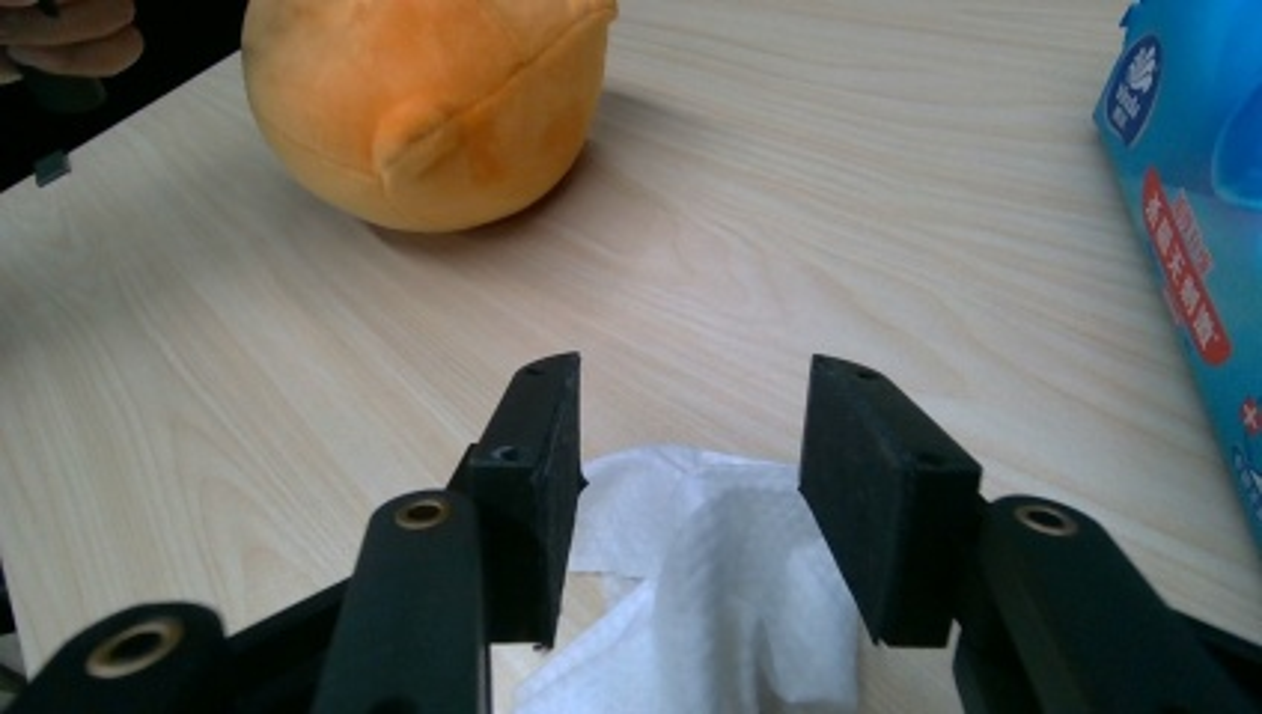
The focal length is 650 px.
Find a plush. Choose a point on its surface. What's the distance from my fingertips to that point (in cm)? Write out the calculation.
Where the fingertips would meet: pixel (681, 406), depth ≈ 11.2 cm
Plush: pixel (433, 114), depth ≈ 20.4 cm
Forward = object depth − fingertip depth = 20.4 − 11.2 = 9.2 cm
Right of the fingertips ≈ -7.1 cm
Down from the fingertips ≈ -8.6 cm
Straight-line distance = √(forward² + right² + down²) = √(9.2² + (-7.1)² + (-8.6)²) = 14.5 cm
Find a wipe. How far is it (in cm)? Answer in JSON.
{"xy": [700, 593], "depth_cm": 12.7}
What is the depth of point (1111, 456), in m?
0.15
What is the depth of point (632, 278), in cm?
23.3
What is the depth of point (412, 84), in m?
0.20
